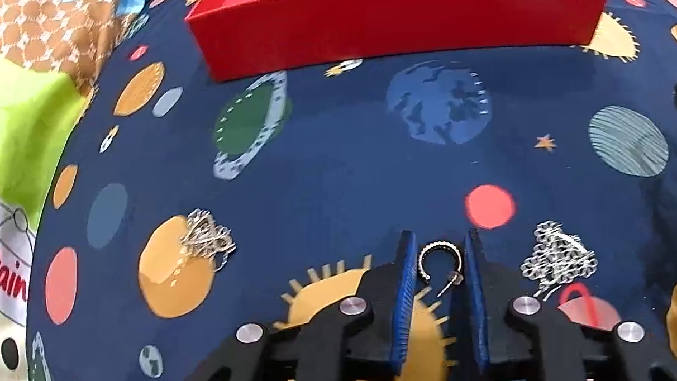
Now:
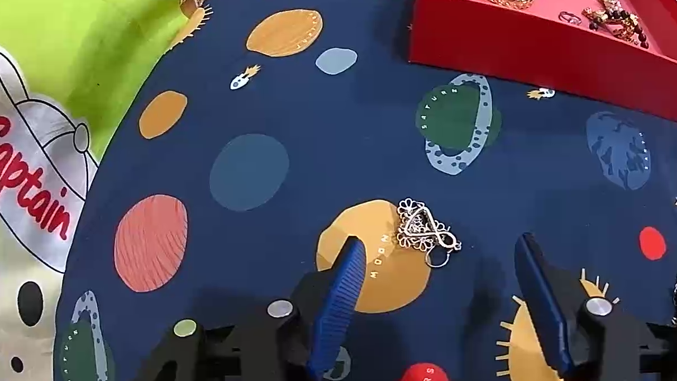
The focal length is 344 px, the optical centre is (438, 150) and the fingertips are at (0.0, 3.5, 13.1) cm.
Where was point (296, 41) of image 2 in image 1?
[144, 94]
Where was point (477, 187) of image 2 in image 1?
[258, 184]
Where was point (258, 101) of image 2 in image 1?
[114, 157]
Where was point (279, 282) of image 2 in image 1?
[120, 299]
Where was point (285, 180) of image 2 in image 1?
[124, 216]
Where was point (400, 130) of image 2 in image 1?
[195, 149]
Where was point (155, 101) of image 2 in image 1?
[60, 177]
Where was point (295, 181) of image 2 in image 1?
[129, 215]
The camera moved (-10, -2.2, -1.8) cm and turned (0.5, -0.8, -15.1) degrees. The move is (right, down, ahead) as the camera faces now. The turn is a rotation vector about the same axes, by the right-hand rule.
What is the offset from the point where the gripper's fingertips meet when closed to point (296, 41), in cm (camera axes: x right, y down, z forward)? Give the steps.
Match in image 1: (144, 94)
Lens distortion: too large to triangulate
Depth ≈ 19.7 cm
Right of the camera ≈ -9.0 cm
Down from the camera ≈ -7.0 cm
Offset = (right, down, depth) - fingertips = (-9.0, -7.0, 19.7) - (0.0, 3.5, 13.1) = (-9.0, -10.5, 6.6) cm
Between the fingers? no
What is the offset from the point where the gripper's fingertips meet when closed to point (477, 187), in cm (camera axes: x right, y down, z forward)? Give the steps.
Match in image 1: (258, 184)
Lens distortion: too large to triangulate
Depth ≈ 15.8 cm
Right of the camera = (x - centre x) · depth / focal length = (477 - 438) · 15.8 / 344 = 1.8 cm
Down from the camera = (y - centre y) · depth / focal length = (187 - 150) · 15.8 / 344 = 1.7 cm
Offset = (right, down, depth) - fingertips = (1.8, 1.7, 15.8) - (0.0, 3.5, 13.1) = (1.8, -1.8, 2.7) cm
Between the fingers? no
